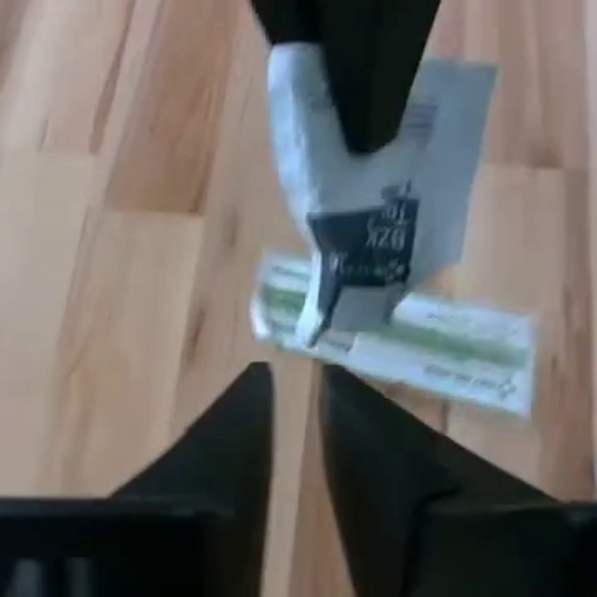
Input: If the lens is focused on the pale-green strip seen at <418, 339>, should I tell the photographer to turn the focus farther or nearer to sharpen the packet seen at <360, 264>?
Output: nearer
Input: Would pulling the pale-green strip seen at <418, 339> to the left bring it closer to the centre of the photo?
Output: yes
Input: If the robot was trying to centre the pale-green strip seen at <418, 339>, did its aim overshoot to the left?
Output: yes
